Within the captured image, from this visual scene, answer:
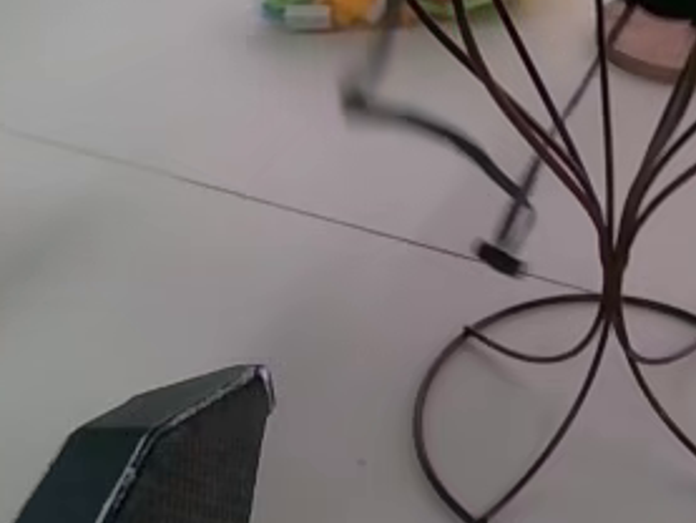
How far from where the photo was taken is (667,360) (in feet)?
1.23

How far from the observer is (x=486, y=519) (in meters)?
0.33

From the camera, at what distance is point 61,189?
1.731ft

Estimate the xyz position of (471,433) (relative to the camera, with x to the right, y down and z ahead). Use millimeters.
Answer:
(46, 64, 361)

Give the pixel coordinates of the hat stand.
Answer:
(604,353)

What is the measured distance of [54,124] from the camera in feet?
1.92

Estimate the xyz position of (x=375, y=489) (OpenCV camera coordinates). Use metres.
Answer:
(0.010, 0.080, 0.348)

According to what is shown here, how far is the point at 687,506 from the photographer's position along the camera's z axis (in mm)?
322

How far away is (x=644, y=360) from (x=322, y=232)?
0.17 m

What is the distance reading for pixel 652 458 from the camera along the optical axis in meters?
0.34

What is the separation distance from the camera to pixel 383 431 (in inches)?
14.55

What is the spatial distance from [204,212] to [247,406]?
1.341 feet

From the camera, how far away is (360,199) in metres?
0.49

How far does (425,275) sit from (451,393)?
0.242 feet
